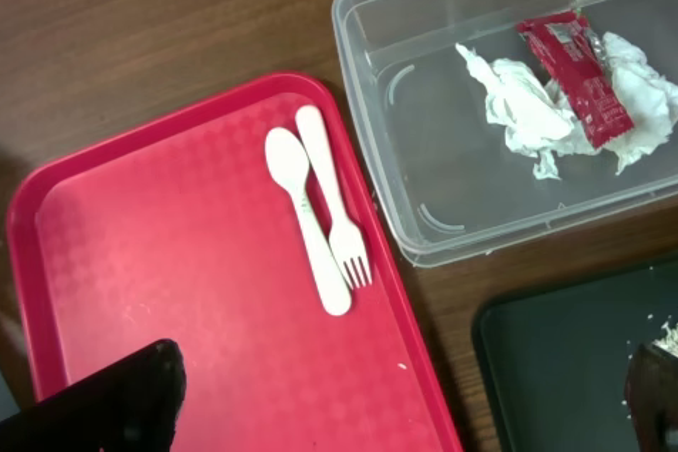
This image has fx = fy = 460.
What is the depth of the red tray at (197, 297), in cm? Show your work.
Real size ≈ 30.1 cm
Edge pixels: (35, 384), (390, 253)
Size in the image = √((390 - 35)² + (384 - 253)²) = 378 px
Depth = focal length × real size / size in the image = 460 × 30.1 / 378 = 36.6 cm
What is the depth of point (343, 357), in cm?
35.5
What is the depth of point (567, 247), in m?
0.358
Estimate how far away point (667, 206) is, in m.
0.358
